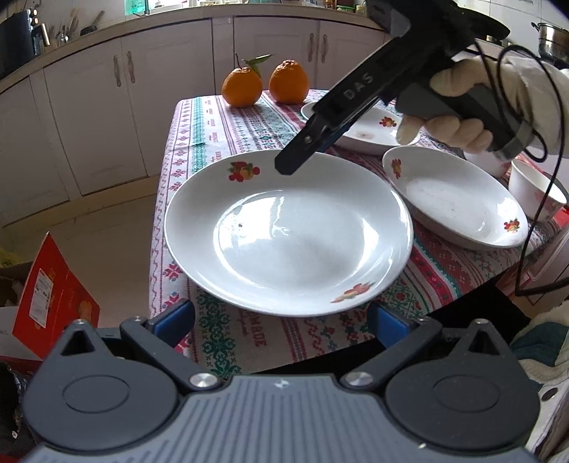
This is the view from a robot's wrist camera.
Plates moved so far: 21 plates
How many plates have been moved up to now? 21 plates
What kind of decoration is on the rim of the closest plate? Small floral motifs
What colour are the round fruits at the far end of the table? The round fruits are orange.
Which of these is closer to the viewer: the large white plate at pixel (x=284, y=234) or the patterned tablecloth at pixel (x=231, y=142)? The large white plate is the nearer one.
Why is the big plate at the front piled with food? It isn't piled with food; the plate at the front is empty.
